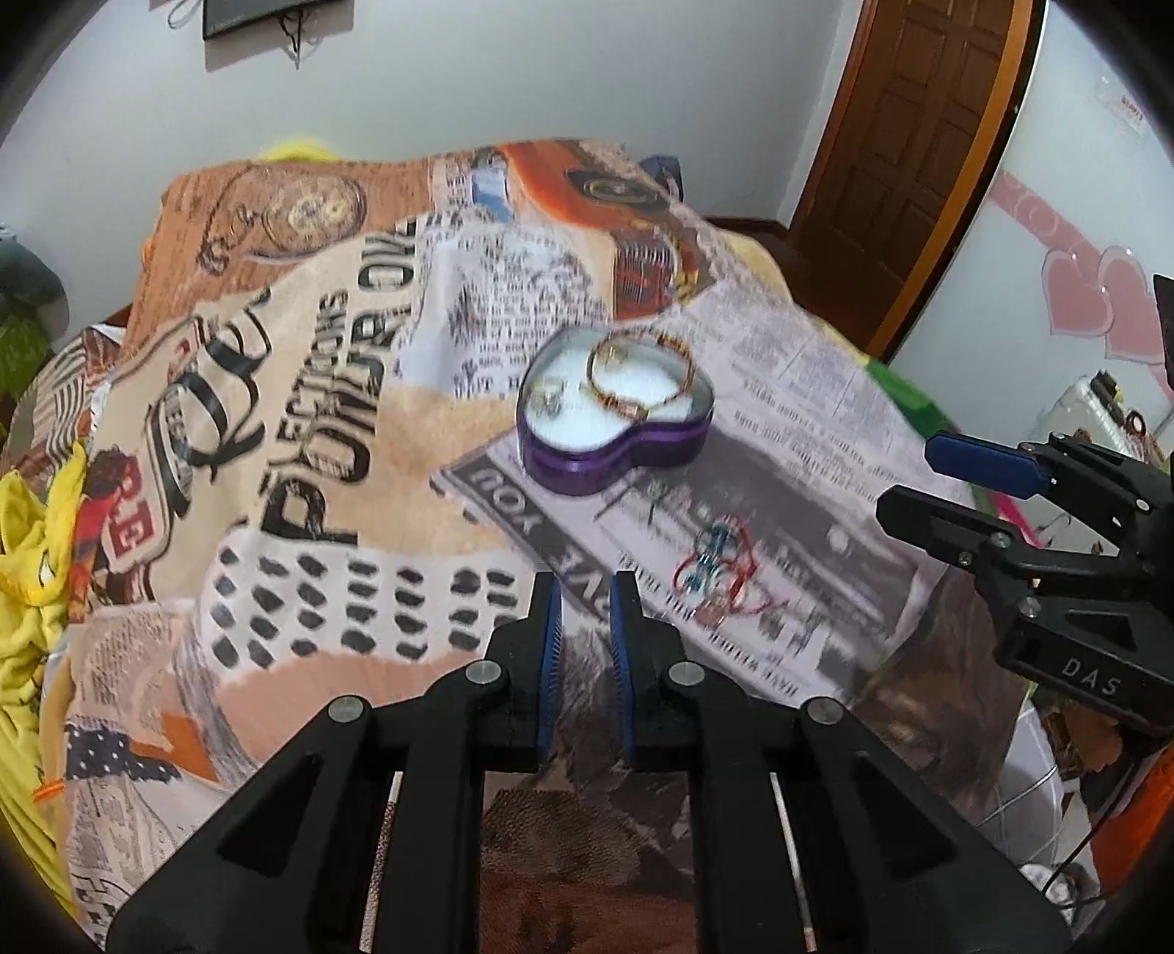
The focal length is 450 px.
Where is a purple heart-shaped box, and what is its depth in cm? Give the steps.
Pixel: (615, 448)
Endpoints: (516, 411), (713, 411)
Span in the image = 713 - 516 = 197 px
Physical span ≈ 9.6 cm
Depth = focal length * physical span / span in the image = 450 * 9.6 / 197 = 21.9 cm
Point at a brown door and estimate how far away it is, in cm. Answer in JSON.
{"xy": [910, 162], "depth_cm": 110.4}
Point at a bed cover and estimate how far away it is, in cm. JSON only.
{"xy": [309, 470], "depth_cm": 16.1}
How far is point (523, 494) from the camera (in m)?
0.22
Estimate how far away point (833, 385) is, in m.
0.29
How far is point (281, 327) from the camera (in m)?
0.25
